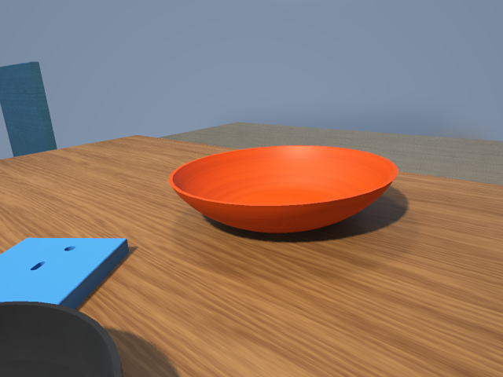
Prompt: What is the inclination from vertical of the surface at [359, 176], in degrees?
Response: 46

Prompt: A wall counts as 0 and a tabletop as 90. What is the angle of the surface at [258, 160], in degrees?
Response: 39

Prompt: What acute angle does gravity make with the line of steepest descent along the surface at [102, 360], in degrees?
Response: 5

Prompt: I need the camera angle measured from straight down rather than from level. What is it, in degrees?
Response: 73

